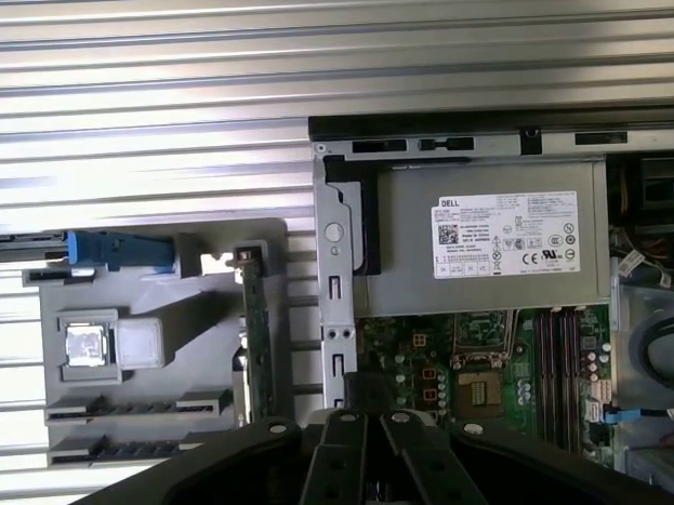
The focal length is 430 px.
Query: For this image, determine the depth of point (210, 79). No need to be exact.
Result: Close to 0.37 meters.
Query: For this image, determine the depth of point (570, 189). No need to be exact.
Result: Close to 0.22 meters.
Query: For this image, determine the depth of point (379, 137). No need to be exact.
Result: Close to 0.21 meters.
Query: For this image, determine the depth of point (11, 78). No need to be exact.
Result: Close to 0.37 meters.
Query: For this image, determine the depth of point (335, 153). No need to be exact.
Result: Close to 0.21 meters.
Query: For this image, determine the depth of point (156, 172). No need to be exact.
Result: Close to 0.38 meters.
